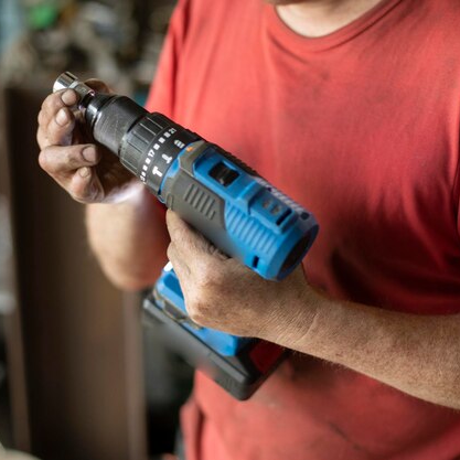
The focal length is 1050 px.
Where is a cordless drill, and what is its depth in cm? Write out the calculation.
Location: (212, 215)
Edges: (66, 72), (276, 365)
Span in pixels = sqrt((276 - 66)^2 + (365 - 72)^2) = 360 px
Actual span: about 24.2 cm
Depth = focal length * actual span / span in pixels = 1050 * 24.2 / 360 = 70.6 cm
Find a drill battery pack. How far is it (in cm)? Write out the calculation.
Location: (211, 343)
Edges: (146, 296), (263, 381)
Span in pixels = sqrt((263 - 146)^2 + (381 - 296)^2) = 145 px
Actual span: about 11.0 cm
Depth = focal length * actual span / span in pixels = 1050 * 11.0 / 145 = 79.7 cm
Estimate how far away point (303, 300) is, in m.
0.71
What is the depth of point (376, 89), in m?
0.78
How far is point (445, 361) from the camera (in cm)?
73.7
